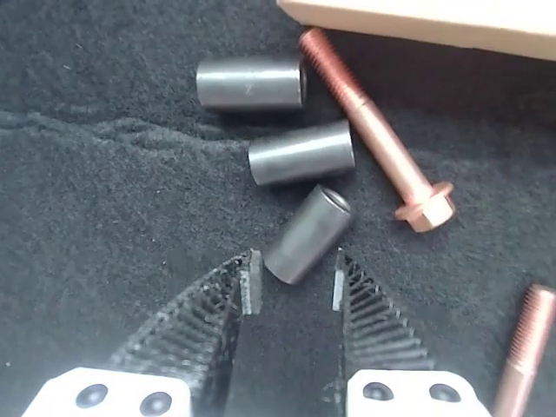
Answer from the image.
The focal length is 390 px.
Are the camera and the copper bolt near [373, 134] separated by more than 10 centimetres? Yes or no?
yes
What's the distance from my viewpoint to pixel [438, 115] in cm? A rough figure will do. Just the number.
14
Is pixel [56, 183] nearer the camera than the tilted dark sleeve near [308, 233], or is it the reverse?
tilted dark sleeve near [308, 233]
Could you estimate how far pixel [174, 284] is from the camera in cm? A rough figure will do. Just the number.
17
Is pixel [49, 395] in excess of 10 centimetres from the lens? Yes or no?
no
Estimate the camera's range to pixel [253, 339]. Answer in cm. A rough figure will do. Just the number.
18
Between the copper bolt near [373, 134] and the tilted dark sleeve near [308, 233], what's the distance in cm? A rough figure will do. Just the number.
4
